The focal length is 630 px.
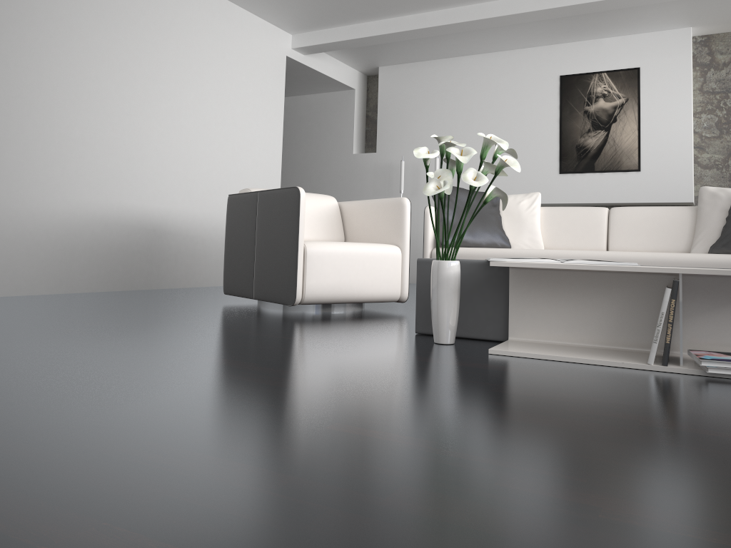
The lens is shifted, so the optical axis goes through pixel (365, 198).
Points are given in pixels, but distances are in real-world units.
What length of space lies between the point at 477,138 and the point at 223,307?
13.0 ft

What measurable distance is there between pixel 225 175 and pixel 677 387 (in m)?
4.36

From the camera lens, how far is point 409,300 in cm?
449

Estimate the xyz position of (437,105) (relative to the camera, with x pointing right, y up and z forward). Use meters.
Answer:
(0.80, 1.04, 6.98)

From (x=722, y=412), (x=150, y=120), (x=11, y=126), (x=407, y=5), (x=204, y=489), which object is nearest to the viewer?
(x=204, y=489)

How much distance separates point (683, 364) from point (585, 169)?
4442mm

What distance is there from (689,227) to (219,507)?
3.99 meters

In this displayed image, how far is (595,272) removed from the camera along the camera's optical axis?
228 centimetres

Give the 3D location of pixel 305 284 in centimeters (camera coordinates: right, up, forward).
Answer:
(-30, -44, 320)

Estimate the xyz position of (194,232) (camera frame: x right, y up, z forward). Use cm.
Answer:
(-140, -28, 513)

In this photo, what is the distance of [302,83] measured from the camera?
7.31 metres

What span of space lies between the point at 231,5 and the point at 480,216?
9.71 feet

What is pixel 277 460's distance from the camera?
1001 millimetres

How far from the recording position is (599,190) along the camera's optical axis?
6.08m

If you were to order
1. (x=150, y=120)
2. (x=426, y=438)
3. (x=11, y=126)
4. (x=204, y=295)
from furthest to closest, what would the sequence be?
(x=150, y=120) → (x=204, y=295) → (x=11, y=126) → (x=426, y=438)

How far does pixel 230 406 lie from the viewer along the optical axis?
133cm

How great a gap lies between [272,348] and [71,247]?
2.60 meters

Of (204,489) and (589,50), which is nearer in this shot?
(204,489)

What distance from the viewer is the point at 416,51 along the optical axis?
22.2 ft

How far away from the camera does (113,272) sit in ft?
14.5

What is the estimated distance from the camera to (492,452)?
1.08m

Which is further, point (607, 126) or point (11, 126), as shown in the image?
point (607, 126)

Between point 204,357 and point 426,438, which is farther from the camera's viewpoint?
point 204,357
